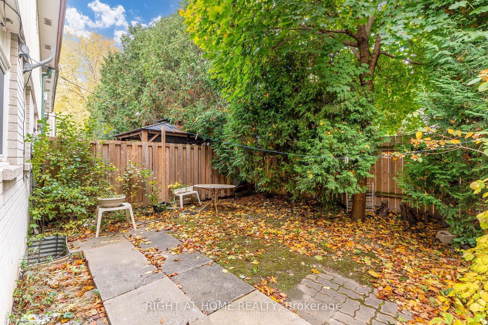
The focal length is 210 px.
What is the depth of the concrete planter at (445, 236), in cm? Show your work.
Edges: (437, 232), (451, 241)
True size ~ 28.2 cm
Size in the image = sqrt((451 - 437)**2 + (241 - 232)**2) = 17 px
Depth = focal length * true size / size in the image = 210 * 28.2 / 17 = 348.4 cm
